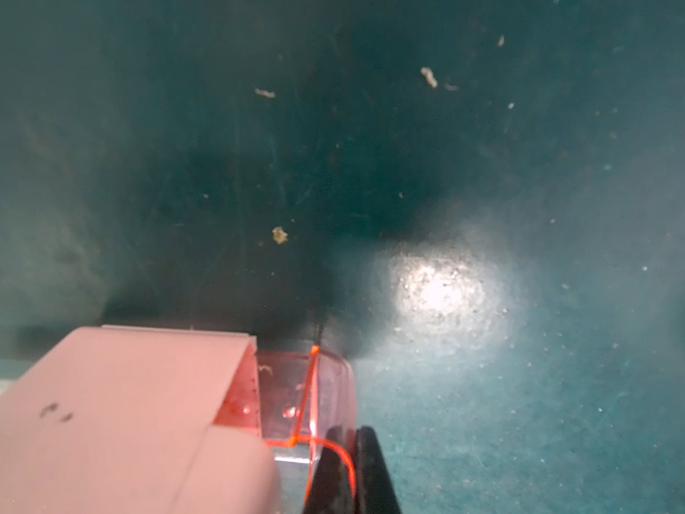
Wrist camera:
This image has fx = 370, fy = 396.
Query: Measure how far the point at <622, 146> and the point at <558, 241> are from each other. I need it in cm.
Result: 2.4 cm
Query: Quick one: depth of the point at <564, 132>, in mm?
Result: 83 mm
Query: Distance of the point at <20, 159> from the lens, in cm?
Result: 9.0 cm
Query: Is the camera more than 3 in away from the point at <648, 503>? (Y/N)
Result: Y
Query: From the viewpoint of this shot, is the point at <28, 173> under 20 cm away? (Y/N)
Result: Y
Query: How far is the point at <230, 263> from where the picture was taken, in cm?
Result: 10.0 cm
